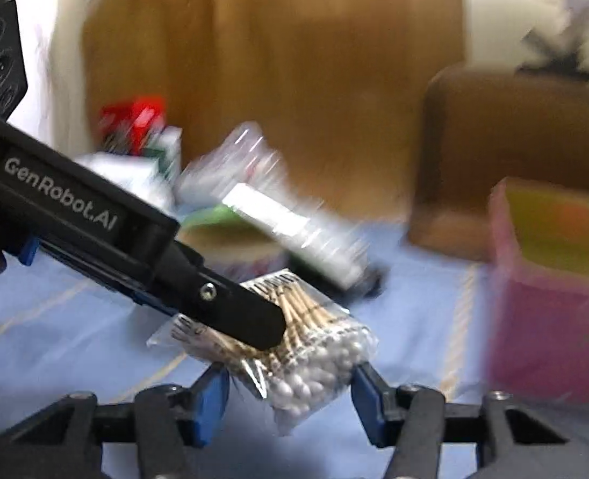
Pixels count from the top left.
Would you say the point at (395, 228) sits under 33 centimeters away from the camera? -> nope
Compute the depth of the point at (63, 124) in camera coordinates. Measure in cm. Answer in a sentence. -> Measured from the camera, the point at (63, 124) is 83 centimeters away.
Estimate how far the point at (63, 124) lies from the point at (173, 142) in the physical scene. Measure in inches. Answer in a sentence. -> The actual distance between the point at (173, 142) and the point at (63, 124) is close to 18 inches.
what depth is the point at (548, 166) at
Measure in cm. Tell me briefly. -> The point at (548, 166) is at a depth of 46 centimeters.
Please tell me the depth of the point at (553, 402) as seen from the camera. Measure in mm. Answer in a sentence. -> Measured from the camera, the point at (553, 402) is 183 millimeters away.
